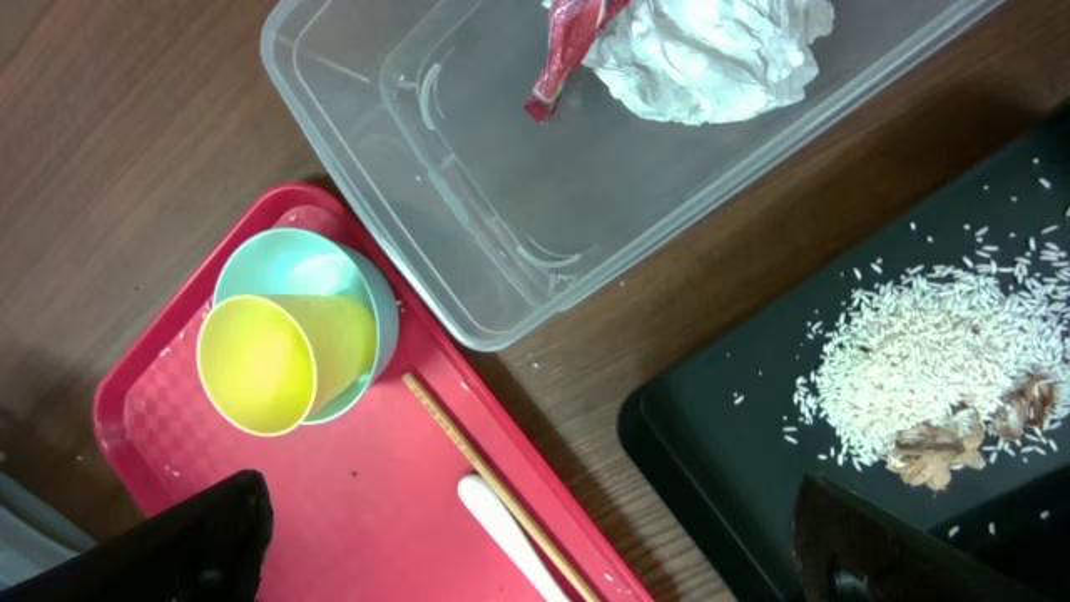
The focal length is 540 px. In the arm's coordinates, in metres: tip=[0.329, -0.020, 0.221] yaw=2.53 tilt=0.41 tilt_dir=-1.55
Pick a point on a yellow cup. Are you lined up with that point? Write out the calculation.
Yellow cup: at (285, 343)
Spot straight below the gripper: (631, 320)
Gap right in the picture ~ -0.191 m
Gap up in the picture ~ -0.013 m
Picture right, in the arm's axes = (cos(yaw), sin(yaw)) = (cos(2.53), sin(2.53)) = (-0.819, 0.574)
Picture up, in the arm's axes = (-sin(yaw), cos(yaw)) = (-0.574, -0.819)
Move = gap right * picture right + gap up * picture up = -0.191 * (-0.819, 0.574) + (-0.013) * (-0.574, -0.819) = (0.164, -0.099) m
Target = tip + move = (0.329, -0.020) + (0.164, -0.099) = (0.493, -0.119) m
Distance to move = sqrt(0.164**2 + (-0.099)**2) = 0.192 m
Lined up (within 0.02 m)? 0.192 >= 0.02, so no
